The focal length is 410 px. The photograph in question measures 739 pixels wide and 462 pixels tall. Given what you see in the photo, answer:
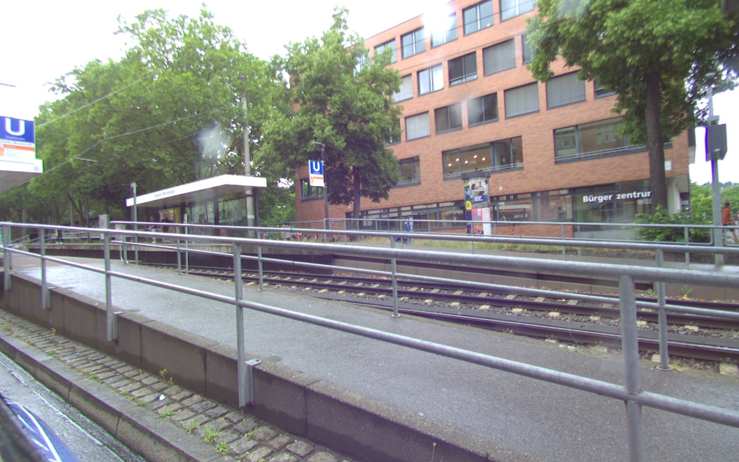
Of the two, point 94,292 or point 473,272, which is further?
point 473,272

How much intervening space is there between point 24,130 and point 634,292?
46.9ft

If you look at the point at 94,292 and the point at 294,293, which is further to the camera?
the point at 294,293

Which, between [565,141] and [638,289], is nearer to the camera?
[638,289]

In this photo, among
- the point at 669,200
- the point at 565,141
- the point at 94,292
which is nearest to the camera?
the point at 94,292

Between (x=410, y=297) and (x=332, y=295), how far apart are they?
79.0 inches

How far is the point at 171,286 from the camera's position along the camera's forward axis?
6392 mm

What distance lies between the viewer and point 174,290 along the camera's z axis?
19.4ft

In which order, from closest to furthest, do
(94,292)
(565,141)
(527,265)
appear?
(94,292), (527,265), (565,141)

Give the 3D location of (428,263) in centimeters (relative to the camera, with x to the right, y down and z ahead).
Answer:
(176, 96, 1221)

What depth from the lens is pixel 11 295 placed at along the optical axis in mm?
7201

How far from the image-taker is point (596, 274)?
31.0ft

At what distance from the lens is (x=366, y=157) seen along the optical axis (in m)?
22.4

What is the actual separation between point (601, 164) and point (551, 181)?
2906mm

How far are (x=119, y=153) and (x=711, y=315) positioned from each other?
29.6m

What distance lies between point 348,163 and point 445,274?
1140 centimetres

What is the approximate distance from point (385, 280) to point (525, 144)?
19.5m

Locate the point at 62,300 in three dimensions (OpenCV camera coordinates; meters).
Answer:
(-4.08, 0.90, 5.41)

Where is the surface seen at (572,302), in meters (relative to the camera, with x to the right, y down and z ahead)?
(4.28, 1.46, 8.60)

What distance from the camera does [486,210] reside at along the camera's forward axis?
22306 millimetres

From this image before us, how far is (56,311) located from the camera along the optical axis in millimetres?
5582

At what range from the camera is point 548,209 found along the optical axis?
32.0 meters

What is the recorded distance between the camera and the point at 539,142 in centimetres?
2654
